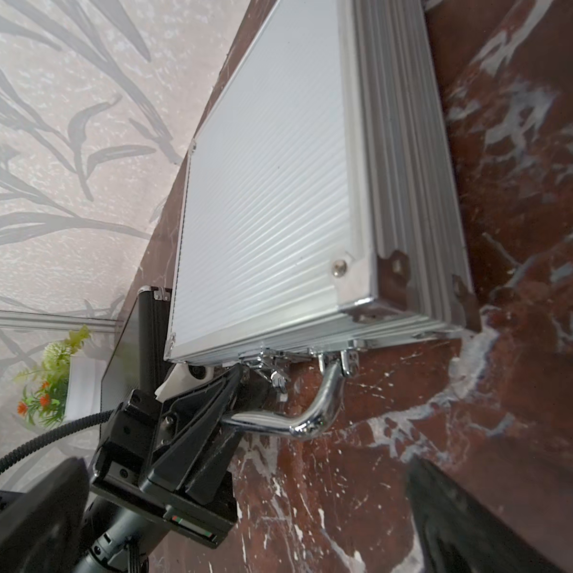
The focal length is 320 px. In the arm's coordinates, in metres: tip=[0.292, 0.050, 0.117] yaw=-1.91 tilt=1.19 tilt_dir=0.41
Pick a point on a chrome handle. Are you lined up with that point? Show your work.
Chrome handle: pixel (313, 417)
Spot straight below the gripper: (450, 444)
Offset right in the picture ≈ -0.043 m
Offset up in the picture ≈ 0.009 m
Picture right, in the arm's axes = (cos(yaw), sin(yaw)) = (cos(-1.91), sin(-1.91)) = (-0.333, -0.943)
Picture up, in the arm's axes = (-sin(yaw), cos(yaw)) = (0.943, -0.333)
Move = offset right × picture right + offset up × picture up = -0.043 × (-0.333, -0.943) + 0.009 × (0.943, -0.333) = (0.023, 0.038) m
New position = tip + move = (0.292, 0.050) + (0.023, 0.038) = (0.315, 0.088) m
Distance to move = √(0.023² + 0.038²) = 0.044 m
Lined up (within 0.02 m)? 0.044 ≥ 0.02, so no
